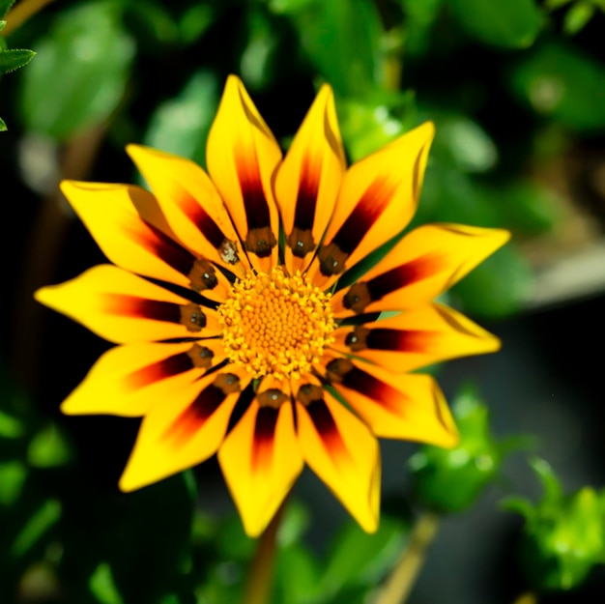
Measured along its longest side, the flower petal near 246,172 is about 1.3 inches.
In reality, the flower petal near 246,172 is 0.4 inches wide.
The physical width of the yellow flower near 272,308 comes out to 2.9 inches.
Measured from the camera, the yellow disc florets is 9.8 inches away.
